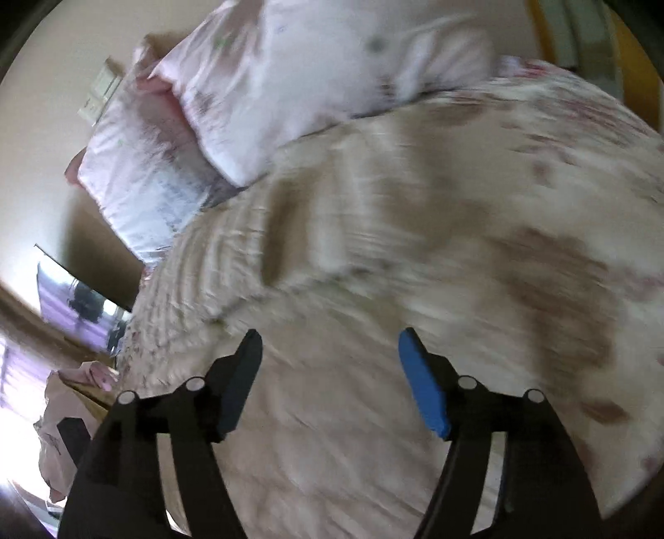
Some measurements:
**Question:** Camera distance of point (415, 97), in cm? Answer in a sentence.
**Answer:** It's 30.1 centimeters away.

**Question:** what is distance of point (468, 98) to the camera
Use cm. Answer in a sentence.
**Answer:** It's roughly 26.8 centimeters from the lens.

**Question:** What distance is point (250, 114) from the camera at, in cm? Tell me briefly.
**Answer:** Looks like 31.7 centimeters.

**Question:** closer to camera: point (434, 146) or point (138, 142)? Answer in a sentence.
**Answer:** Point (434, 146) is in front.

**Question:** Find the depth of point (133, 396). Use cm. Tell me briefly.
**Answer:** Roughly 5.9 centimeters from the viewpoint.

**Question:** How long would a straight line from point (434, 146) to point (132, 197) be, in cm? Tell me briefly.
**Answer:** 57.6 centimeters or so.

